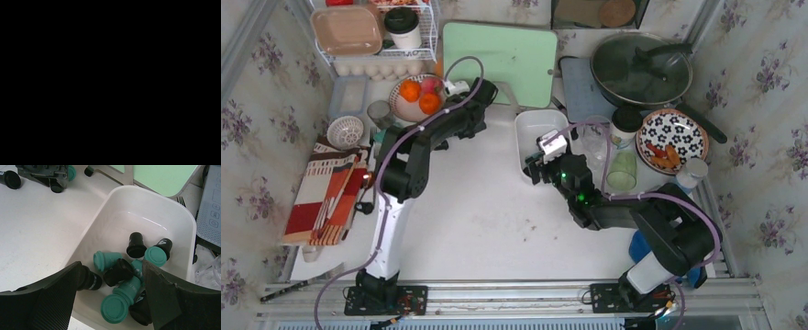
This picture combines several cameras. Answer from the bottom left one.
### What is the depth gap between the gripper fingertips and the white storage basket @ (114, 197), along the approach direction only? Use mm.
Roughly 151 millimeters

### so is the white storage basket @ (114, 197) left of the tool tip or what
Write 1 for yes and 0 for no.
0

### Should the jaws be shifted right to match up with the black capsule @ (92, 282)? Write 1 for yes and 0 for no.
0

